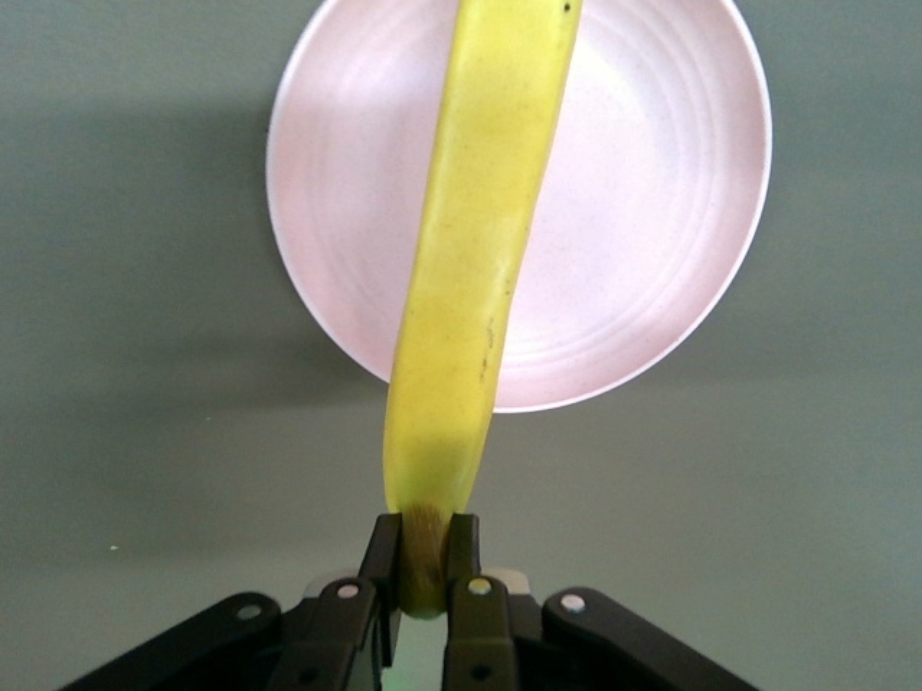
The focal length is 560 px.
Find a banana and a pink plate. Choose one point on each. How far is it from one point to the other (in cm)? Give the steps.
Banana: at (476, 231), depth ≈ 16.1 cm
Pink plate: at (649, 218), depth ≈ 23.9 cm
Gap in the image plane ≈ 7.9 cm
Depth gap = 23.9 - 16.1 = 7.8 cm
Distance = √(gap in the image plane² + depth gap²) = √(7.9² + 7.8²) = 11.1 cm
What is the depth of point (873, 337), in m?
0.28
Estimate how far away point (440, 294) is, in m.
0.17
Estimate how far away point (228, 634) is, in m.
0.10
